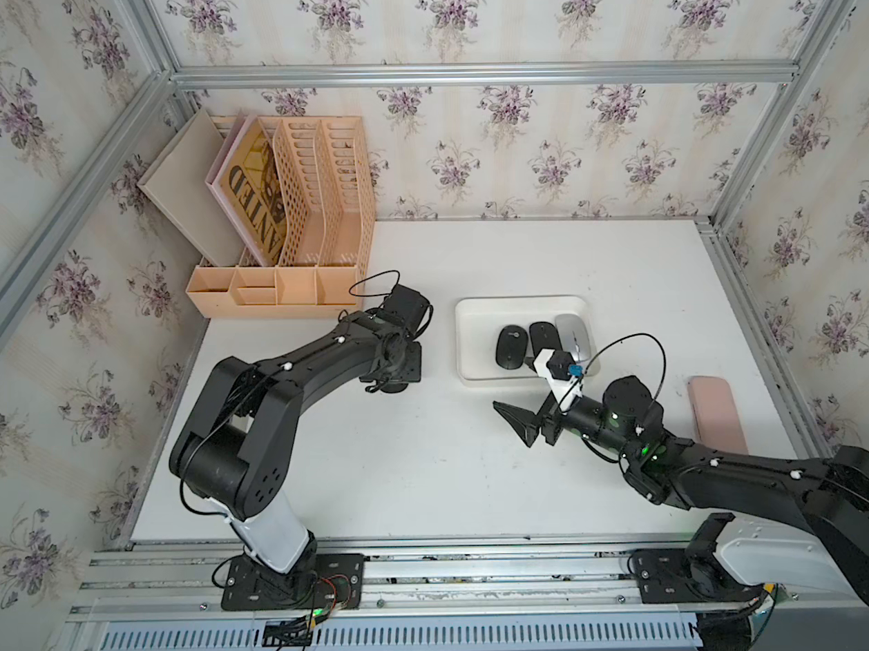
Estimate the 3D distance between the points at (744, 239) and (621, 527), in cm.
75.2
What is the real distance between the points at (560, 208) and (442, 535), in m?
0.78
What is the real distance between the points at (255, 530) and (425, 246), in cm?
73.5
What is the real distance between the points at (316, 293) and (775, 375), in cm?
92.2
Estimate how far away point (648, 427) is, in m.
0.61
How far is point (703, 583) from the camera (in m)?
0.67
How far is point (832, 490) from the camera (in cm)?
47.3
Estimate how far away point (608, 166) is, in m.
1.17
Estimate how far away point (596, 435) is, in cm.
70.9
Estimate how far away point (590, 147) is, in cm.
113.6
